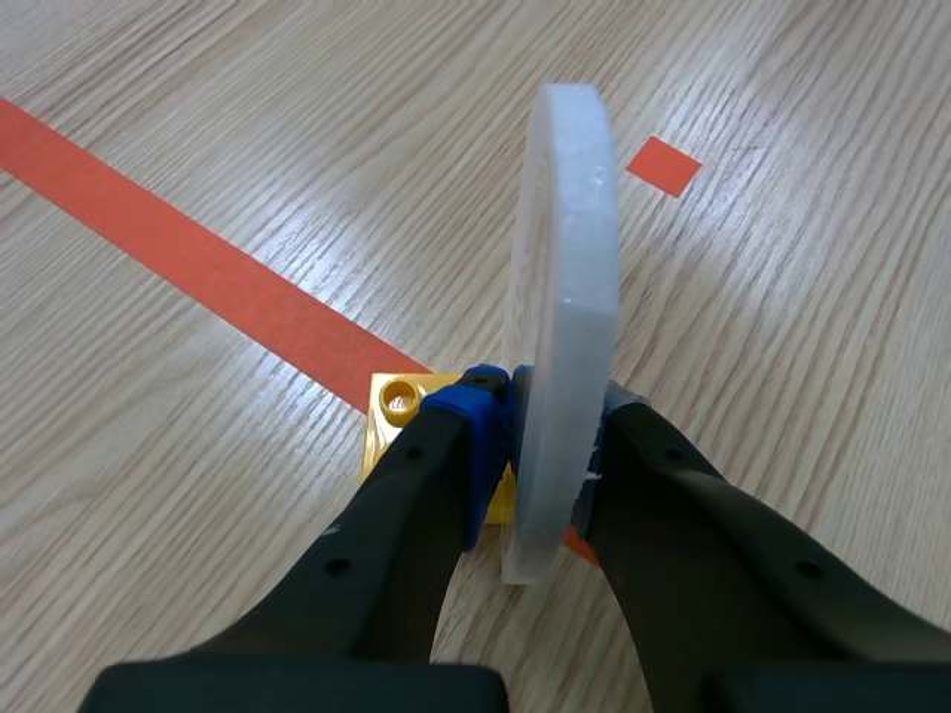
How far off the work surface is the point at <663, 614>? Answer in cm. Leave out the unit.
3.7
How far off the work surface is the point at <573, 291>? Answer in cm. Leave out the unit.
7.7
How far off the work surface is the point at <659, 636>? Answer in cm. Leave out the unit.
3.4
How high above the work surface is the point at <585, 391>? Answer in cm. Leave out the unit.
6.5
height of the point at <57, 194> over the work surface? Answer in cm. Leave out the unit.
0.0
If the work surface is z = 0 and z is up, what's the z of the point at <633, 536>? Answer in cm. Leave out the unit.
3.2
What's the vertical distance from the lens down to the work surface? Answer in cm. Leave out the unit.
14.7
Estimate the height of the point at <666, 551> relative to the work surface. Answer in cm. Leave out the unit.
4.3
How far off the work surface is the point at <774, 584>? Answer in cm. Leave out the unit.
6.9
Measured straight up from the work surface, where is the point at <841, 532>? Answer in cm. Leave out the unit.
0.0
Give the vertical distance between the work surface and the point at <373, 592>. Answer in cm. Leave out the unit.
6.6
